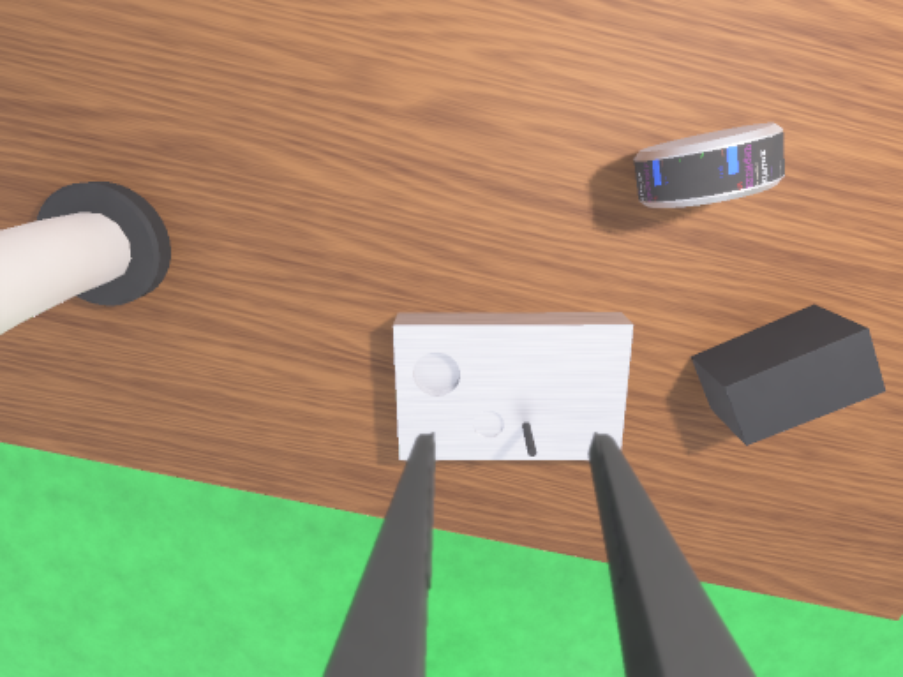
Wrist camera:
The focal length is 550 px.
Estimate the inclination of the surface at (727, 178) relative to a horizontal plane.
7 degrees
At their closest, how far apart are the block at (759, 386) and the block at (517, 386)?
5.7 cm
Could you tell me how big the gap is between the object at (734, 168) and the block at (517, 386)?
8.4 cm
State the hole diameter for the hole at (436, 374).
3.6 cm
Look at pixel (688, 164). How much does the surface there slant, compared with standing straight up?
56 degrees
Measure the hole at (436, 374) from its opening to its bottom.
1.1 cm
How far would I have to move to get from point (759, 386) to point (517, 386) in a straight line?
16.6 cm
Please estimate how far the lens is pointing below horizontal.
71 degrees
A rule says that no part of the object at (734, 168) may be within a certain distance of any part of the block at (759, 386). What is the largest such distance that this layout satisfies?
11.6 cm
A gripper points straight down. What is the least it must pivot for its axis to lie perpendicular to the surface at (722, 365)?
90 degrees
